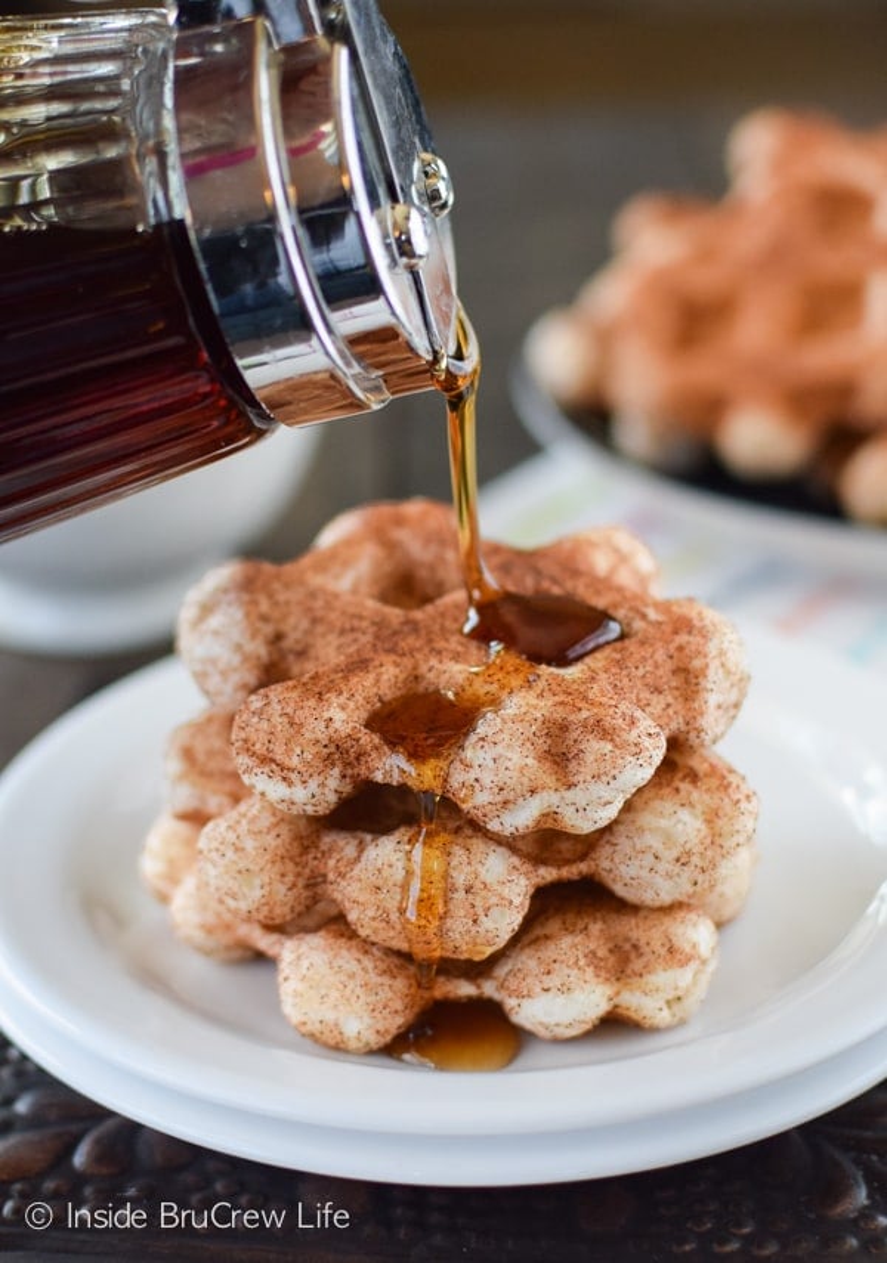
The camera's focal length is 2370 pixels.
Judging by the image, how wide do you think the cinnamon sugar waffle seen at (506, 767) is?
0.095 metres

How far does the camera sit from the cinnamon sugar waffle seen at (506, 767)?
0.366 metres

